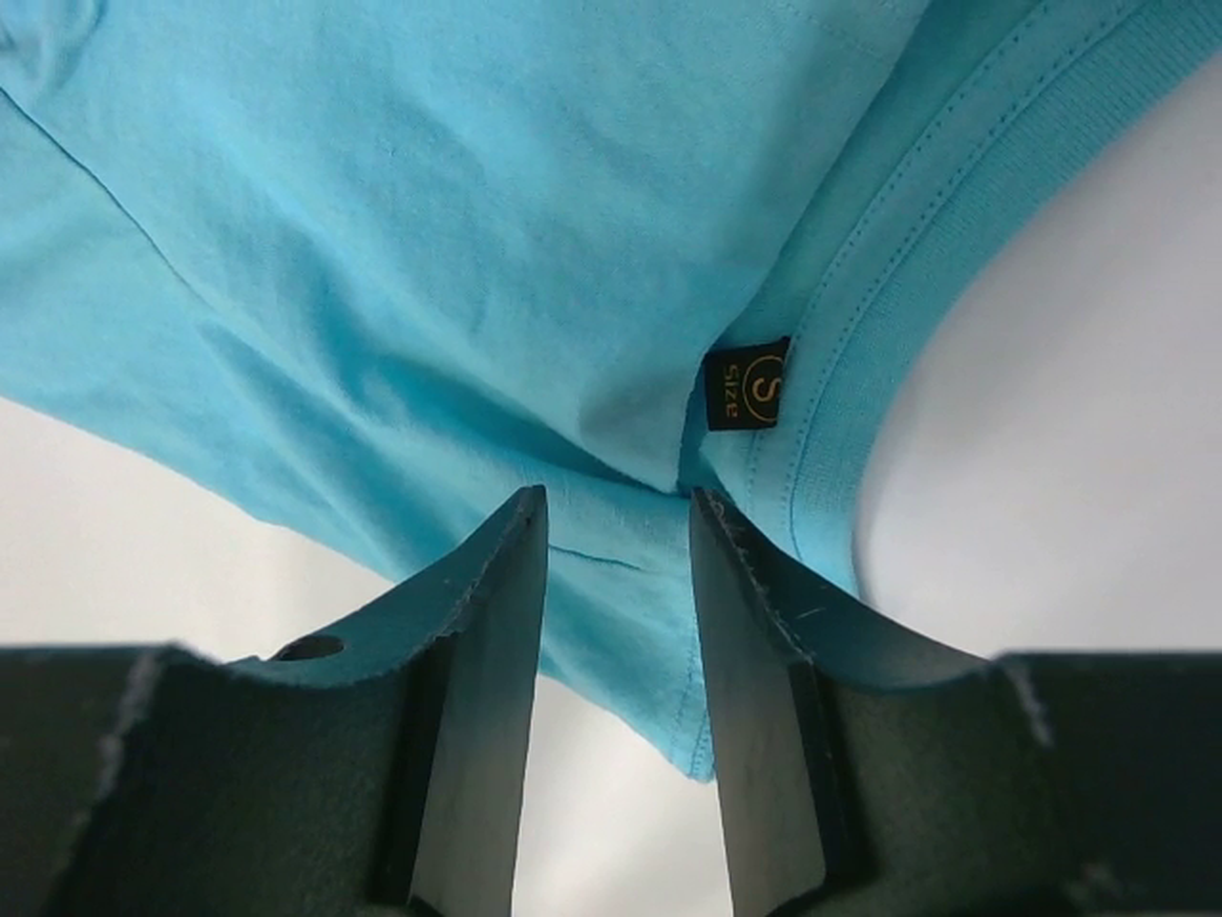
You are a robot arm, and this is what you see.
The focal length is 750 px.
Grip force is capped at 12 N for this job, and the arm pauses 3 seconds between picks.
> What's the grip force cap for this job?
12 N
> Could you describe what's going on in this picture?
A blue garment lies loosely folded on a plain white surface, with a ribbed, stitched band curving along one side and a small black tag showing. Two dark gripper fingers reach in from the bottom of the view, over part of the fabric.
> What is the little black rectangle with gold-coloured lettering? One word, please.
Tag
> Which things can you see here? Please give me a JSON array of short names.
["blue garment", "black size tag", "white surface", "gripper fingers"]
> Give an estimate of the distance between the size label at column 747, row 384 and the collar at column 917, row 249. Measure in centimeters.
The size label at column 747, row 384 and the collar at column 917, row 249 are 4.0 centimeters apart.
